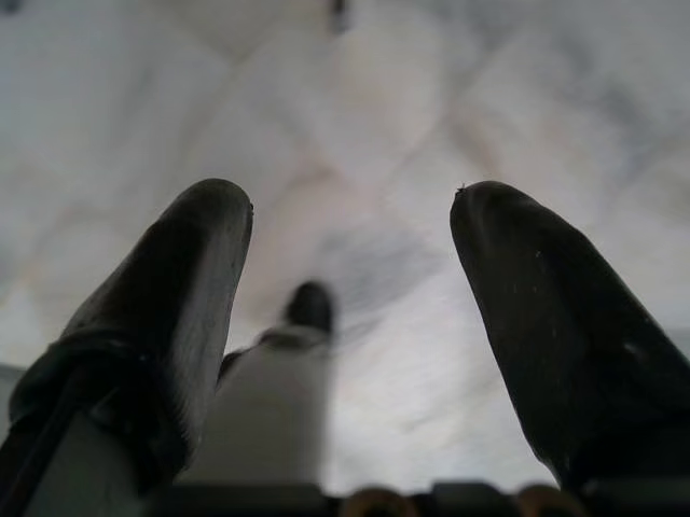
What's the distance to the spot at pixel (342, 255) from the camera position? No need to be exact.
About 24 in
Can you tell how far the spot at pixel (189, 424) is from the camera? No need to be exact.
About 3 in
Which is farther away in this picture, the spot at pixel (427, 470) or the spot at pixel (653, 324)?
The spot at pixel (427, 470)
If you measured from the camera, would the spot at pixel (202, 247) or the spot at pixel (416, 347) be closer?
The spot at pixel (202, 247)
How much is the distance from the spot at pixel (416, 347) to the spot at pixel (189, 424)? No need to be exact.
About 23 in
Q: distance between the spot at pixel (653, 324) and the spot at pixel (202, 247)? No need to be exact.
About 3 in
